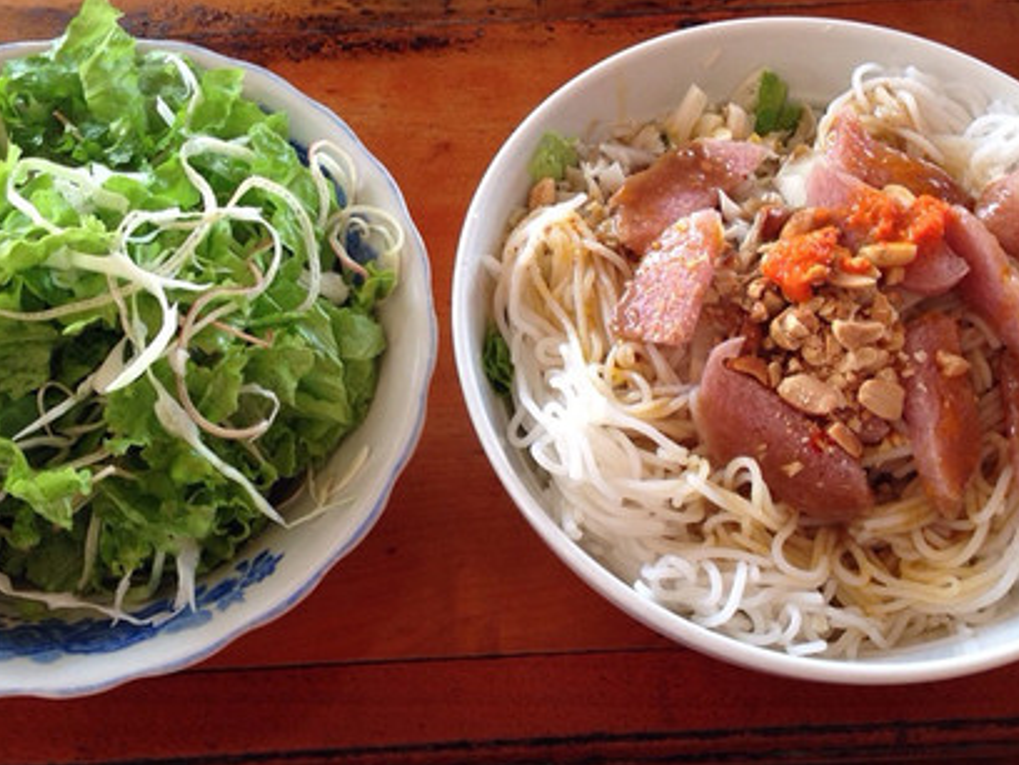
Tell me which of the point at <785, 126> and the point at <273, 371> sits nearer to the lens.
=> point at <273, 371>
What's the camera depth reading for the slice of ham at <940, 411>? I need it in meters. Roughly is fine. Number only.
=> 0.41
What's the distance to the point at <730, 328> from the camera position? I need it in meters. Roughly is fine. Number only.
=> 0.43
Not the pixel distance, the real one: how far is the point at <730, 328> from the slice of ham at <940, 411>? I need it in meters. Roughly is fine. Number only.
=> 0.06
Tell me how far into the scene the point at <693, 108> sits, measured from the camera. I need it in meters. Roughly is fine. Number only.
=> 0.46
